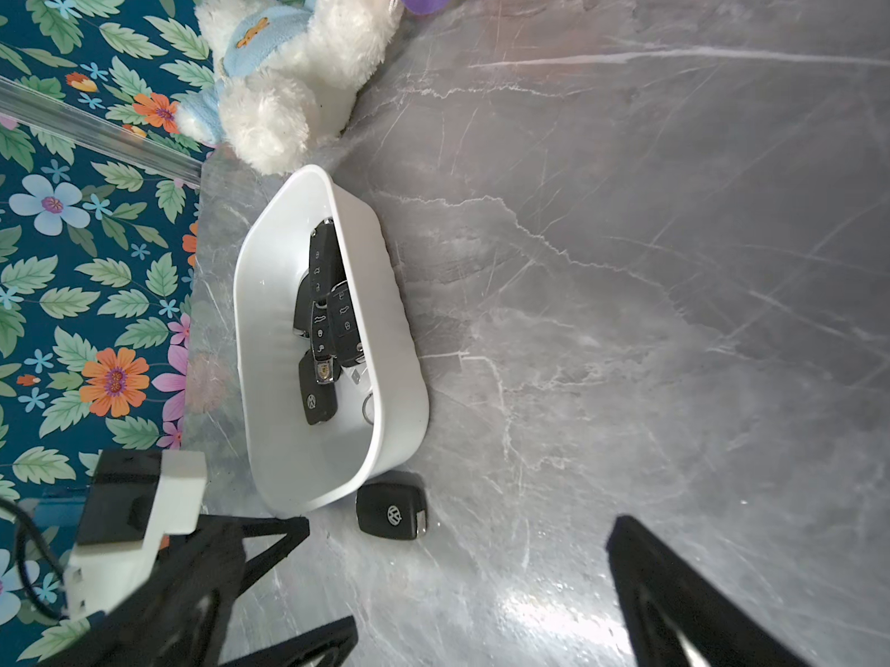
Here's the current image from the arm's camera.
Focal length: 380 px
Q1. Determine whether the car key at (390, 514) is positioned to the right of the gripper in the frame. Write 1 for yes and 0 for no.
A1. 0

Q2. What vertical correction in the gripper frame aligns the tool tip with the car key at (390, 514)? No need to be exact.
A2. 6 inches down

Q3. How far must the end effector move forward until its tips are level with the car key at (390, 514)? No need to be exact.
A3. 5 inches

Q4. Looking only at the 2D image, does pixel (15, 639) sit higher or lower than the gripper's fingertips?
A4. lower

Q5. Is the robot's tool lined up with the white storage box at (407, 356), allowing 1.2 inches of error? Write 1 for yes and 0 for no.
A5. 0

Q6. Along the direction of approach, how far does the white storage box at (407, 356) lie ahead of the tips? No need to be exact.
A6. 7 inches

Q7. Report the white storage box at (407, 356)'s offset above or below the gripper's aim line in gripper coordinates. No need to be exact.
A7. 2 inches down

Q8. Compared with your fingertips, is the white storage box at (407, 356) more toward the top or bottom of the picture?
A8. top

